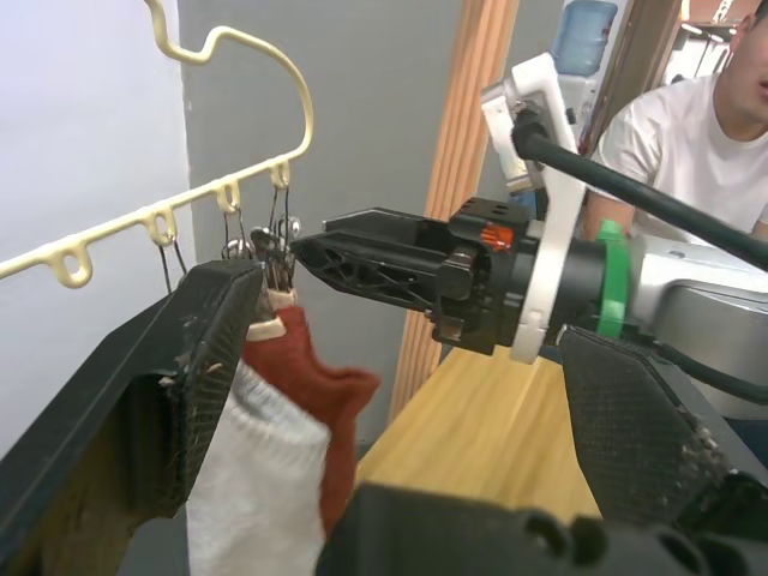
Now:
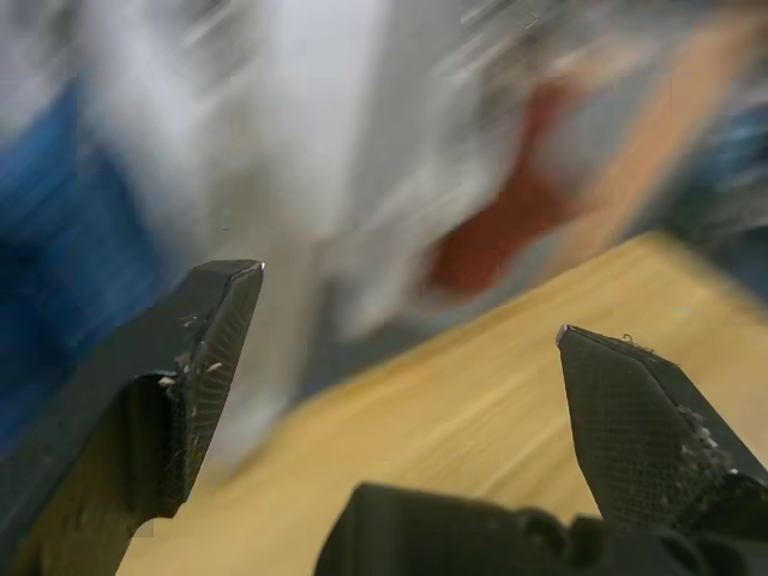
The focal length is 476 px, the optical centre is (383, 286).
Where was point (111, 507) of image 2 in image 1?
on the gripper
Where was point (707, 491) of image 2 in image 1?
on the gripper
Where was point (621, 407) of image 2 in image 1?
on the gripper
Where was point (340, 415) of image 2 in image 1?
out of view
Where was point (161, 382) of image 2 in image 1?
on the gripper
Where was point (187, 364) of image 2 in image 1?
on the gripper
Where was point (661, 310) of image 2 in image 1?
[530, 438]
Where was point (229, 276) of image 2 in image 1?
on the gripper
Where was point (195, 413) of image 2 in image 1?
on the gripper
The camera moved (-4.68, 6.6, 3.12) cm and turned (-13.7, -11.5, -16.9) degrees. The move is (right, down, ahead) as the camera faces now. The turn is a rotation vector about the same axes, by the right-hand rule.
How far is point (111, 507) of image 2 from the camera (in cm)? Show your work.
In image 1: it moves with the camera, so can't triangulate
Depth by eye ≈ 5.9 cm
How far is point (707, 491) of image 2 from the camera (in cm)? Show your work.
In image 1: it moves with the camera, so can't triangulate
Depth by eye ≈ 6.3 cm
